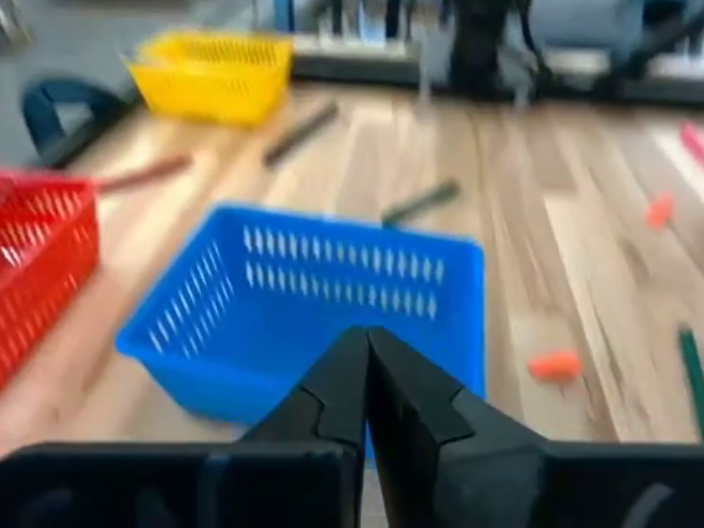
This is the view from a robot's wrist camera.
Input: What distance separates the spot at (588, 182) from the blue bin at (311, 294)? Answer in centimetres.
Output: Estimated: 28.1 centimetres.
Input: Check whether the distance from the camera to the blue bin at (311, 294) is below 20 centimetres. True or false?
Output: False.
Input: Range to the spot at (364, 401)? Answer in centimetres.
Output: 7.1 centimetres.
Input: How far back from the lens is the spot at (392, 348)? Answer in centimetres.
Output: Approximately 9.1 centimetres.
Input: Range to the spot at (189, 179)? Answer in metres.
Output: It's about 0.402 metres away.
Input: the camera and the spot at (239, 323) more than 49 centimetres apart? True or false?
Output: False.
